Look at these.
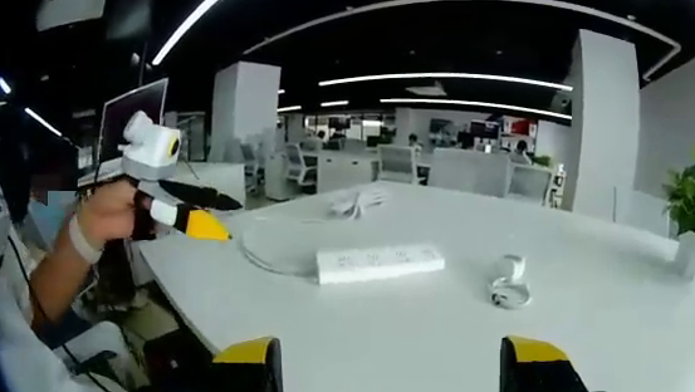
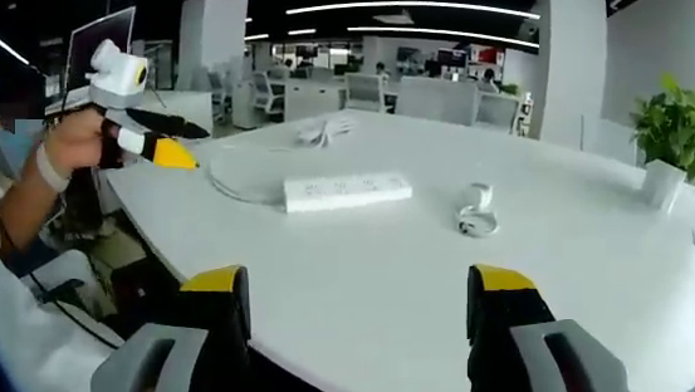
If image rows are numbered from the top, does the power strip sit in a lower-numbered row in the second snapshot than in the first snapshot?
yes

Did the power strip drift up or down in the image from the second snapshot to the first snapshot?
down

